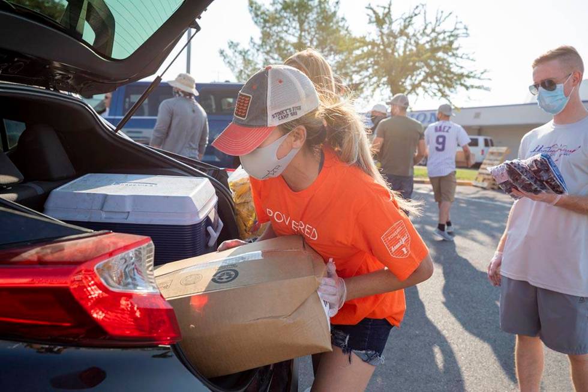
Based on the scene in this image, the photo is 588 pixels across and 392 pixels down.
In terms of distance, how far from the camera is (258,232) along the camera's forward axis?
261 centimetres

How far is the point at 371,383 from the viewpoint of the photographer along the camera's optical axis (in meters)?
2.72

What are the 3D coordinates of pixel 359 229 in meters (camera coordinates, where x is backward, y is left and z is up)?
(-1.51, -0.23, -0.12)

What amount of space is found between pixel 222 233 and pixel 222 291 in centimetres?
152

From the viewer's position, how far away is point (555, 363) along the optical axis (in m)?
3.05

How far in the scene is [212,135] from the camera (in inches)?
329

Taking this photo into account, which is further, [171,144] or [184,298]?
[171,144]

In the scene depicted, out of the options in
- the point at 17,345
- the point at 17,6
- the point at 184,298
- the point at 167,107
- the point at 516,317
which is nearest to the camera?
the point at 17,345

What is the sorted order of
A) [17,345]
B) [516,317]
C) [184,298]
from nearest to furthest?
[17,345], [184,298], [516,317]

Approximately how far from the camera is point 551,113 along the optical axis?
2.32 m

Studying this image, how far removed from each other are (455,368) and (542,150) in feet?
5.18

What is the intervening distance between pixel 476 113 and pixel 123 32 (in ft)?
133

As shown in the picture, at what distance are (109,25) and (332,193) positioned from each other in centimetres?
118

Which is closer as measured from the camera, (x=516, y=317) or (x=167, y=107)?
(x=516, y=317)

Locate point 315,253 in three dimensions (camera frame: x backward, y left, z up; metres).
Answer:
(-1.58, -0.08, -0.21)

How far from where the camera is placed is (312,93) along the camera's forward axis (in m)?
1.52

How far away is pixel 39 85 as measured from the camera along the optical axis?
191 cm

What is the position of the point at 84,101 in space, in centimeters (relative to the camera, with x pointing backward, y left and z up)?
(-234, 117, 52)

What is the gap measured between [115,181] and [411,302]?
3.02 m

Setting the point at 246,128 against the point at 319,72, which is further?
the point at 319,72

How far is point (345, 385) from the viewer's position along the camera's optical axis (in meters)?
1.61

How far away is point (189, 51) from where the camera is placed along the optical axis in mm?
14070

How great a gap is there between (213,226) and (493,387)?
6.74ft
